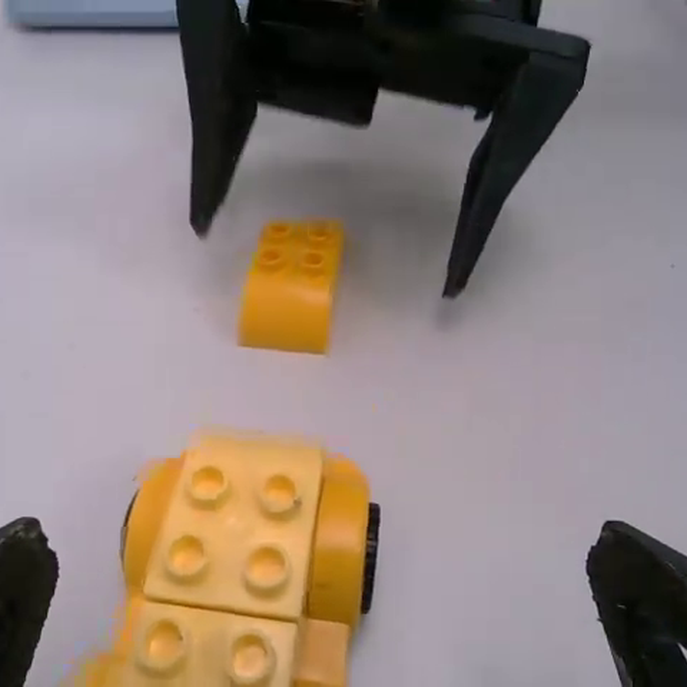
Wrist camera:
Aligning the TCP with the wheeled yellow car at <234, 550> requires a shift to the left.
